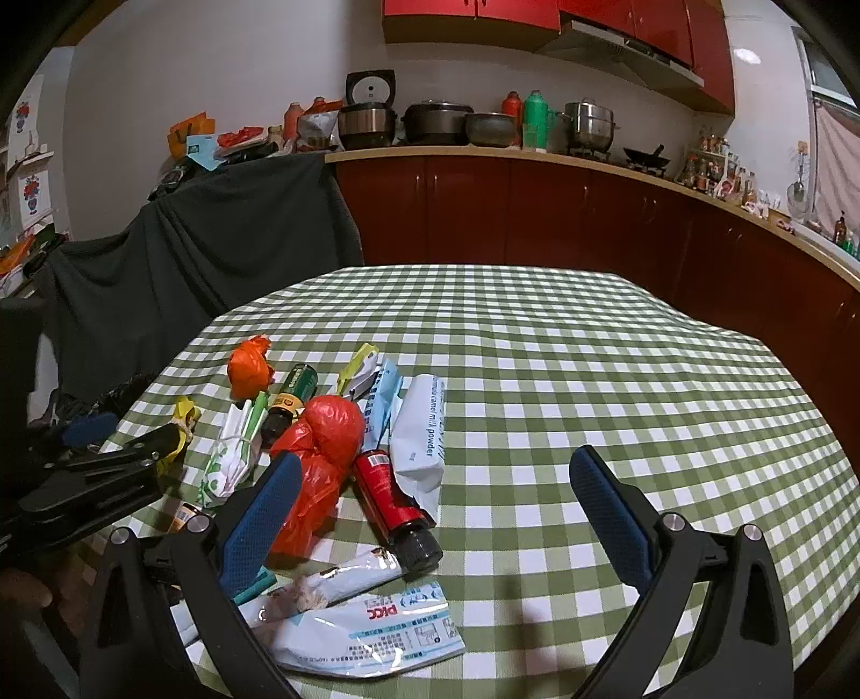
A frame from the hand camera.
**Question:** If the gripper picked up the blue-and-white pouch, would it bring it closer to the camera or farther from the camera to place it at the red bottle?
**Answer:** farther

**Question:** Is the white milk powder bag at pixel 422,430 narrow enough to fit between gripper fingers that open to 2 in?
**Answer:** yes

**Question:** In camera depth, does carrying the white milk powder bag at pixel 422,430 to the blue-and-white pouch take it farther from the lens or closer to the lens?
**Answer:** closer

